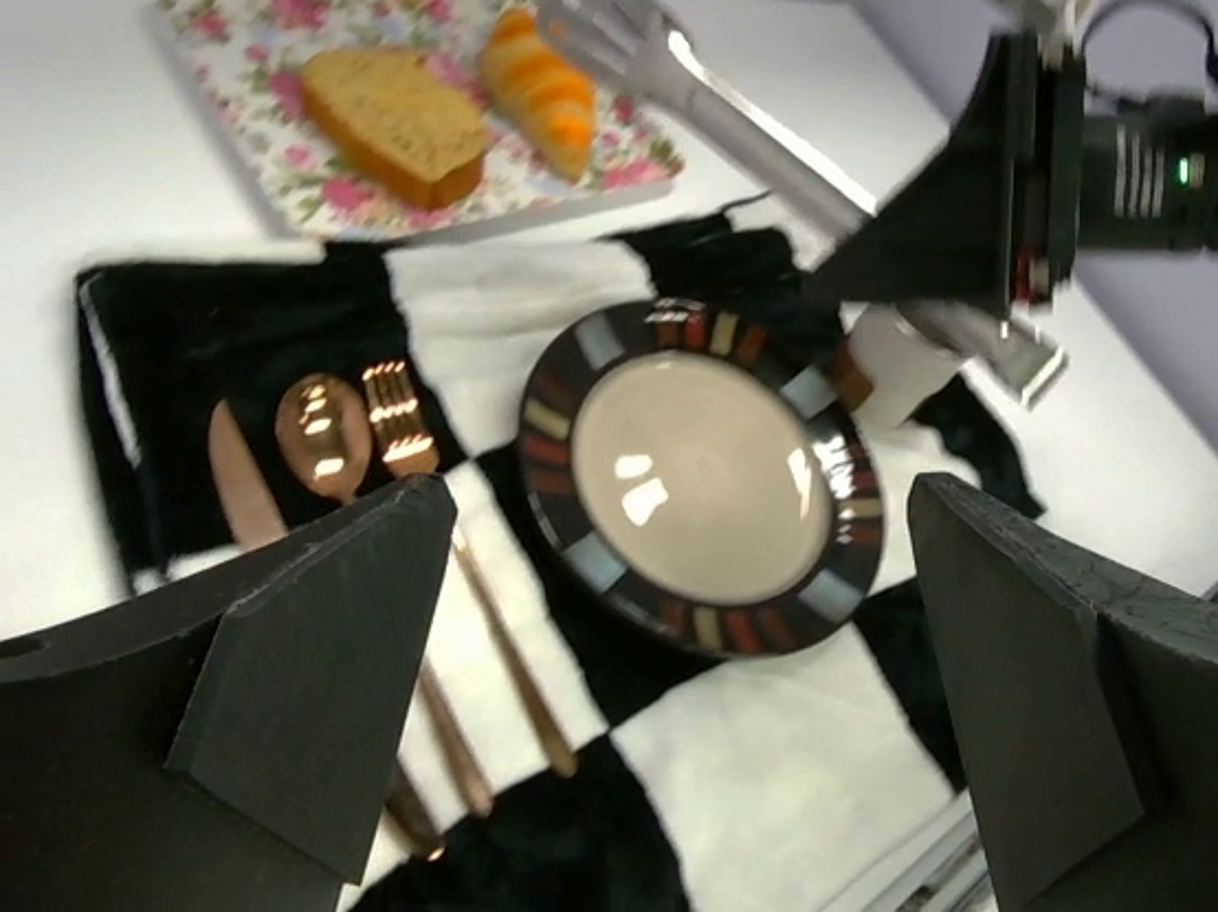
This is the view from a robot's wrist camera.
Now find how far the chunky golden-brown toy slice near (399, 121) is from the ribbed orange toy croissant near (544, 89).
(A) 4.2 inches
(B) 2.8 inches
(A) 4.2 inches
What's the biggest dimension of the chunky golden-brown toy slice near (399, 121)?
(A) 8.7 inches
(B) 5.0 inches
(B) 5.0 inches
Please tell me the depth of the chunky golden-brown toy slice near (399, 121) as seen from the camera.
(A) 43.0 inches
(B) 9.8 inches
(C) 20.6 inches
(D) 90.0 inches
(C) 20.6 inches
